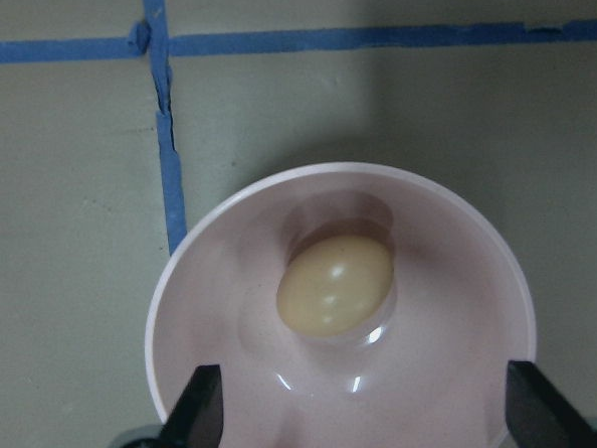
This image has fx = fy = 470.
the egg at column 336, row 284 in-plane fingertip correction:
Left 8 mm / up 19 mm
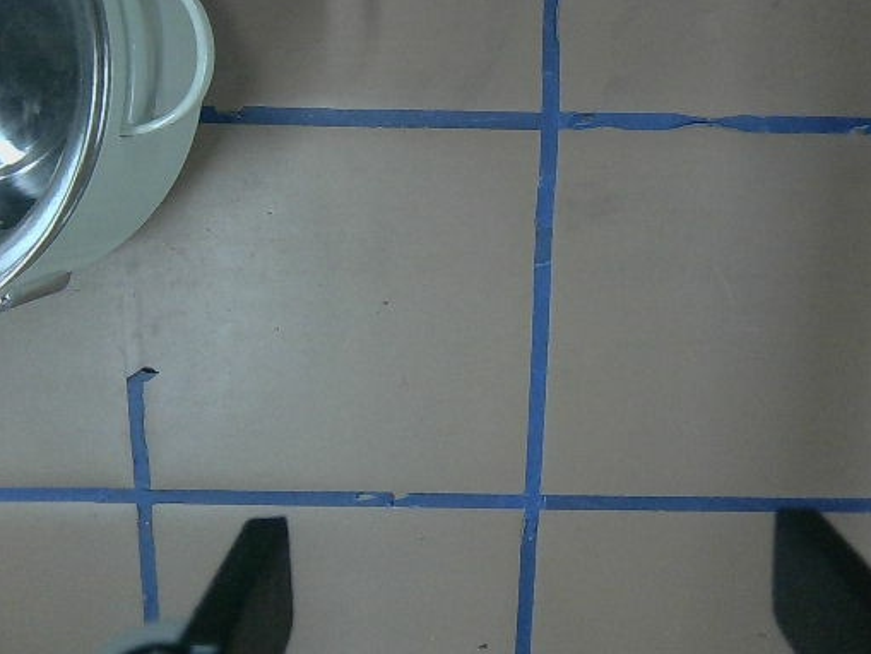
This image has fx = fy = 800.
the lid at column 9, row 24 in-plane fingertip correction:
Left 243 mm / up 140 mm
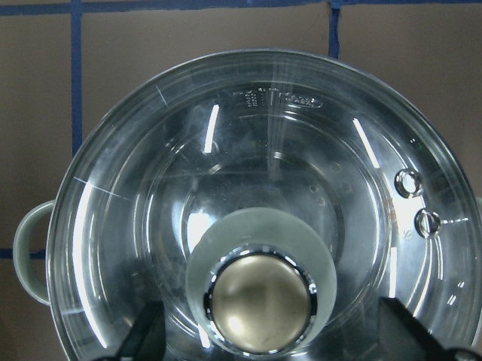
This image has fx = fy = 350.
the lid at column 295, row 134 in-plane fingertip correction:
Right 28 mm / up 80 mm
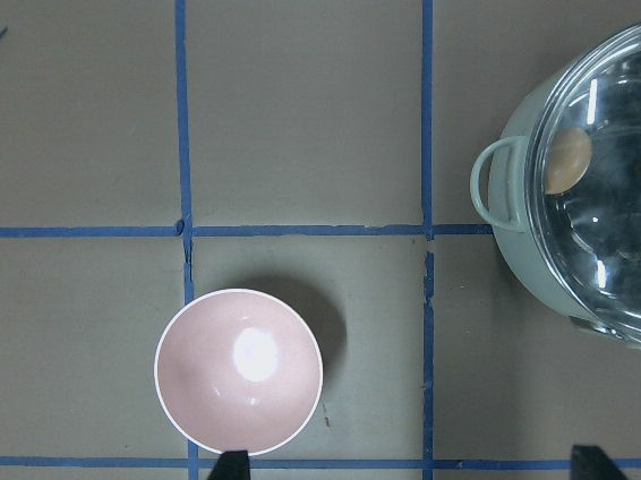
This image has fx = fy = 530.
the brown egg at column 570, row 155 in-plane fingertip correction:
Right 155 mm / up 124 mm
